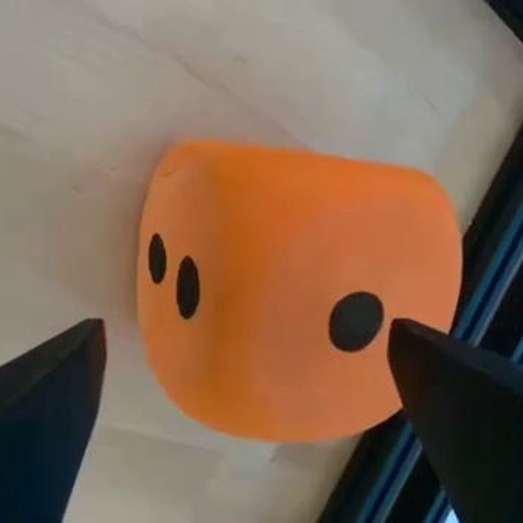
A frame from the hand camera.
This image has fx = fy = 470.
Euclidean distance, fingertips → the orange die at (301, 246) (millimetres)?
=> Roughly 25 millimetres.
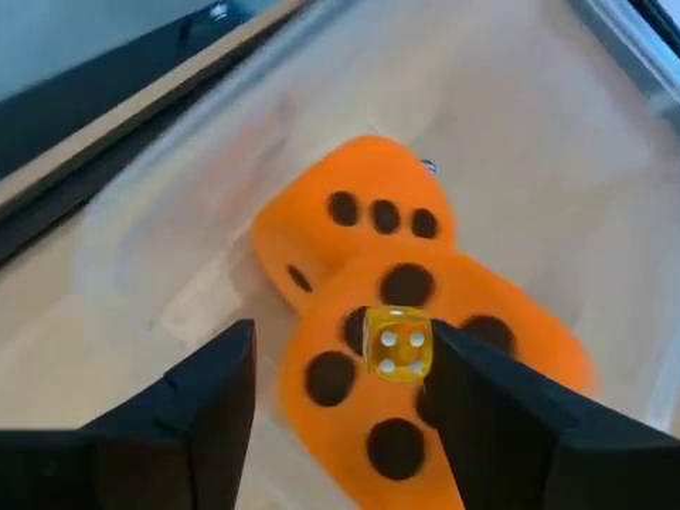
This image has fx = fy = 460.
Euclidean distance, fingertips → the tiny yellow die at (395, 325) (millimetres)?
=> Roughly 16 millimetres.
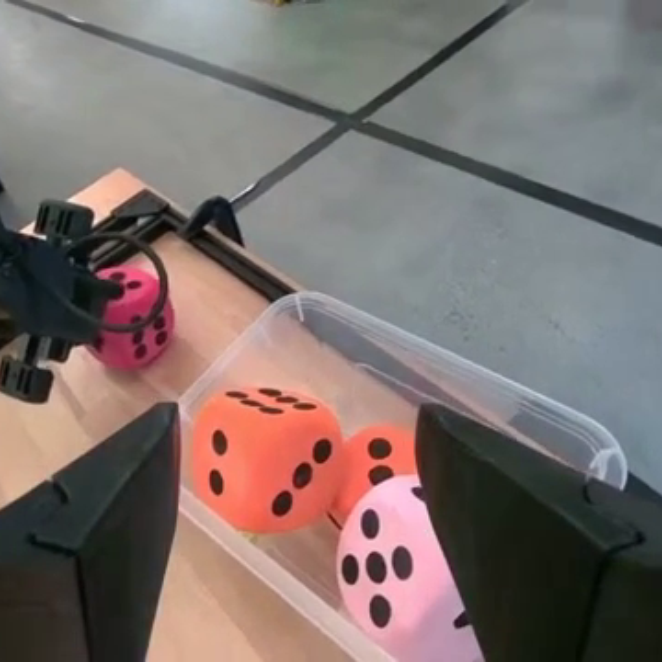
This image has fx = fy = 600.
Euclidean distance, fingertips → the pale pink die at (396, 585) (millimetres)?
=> Roughly 250 millimetres.
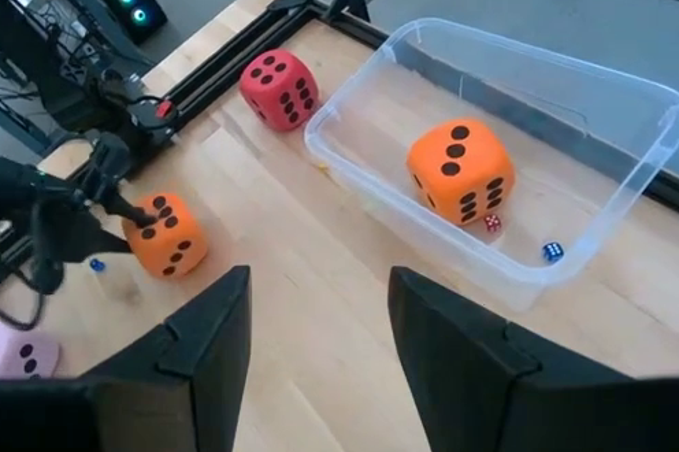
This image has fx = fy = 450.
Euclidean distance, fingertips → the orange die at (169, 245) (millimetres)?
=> Roughly 435 millimetres.
